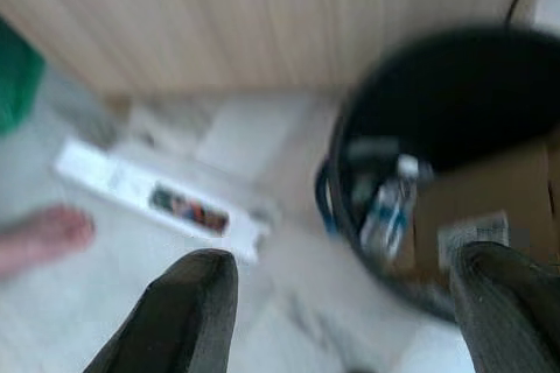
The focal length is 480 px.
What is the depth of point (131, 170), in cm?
75.6
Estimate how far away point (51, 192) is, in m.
0.792
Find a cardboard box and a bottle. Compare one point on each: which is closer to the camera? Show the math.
Cardboard box: pixel (545, 198), depth ≈ 49.8 cm
Bottle: pixel (390, 213), depth ≈ 64.3 cm
Comparison: 49.8 < 64.3
Closer: cardboard box
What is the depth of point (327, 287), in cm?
68.1
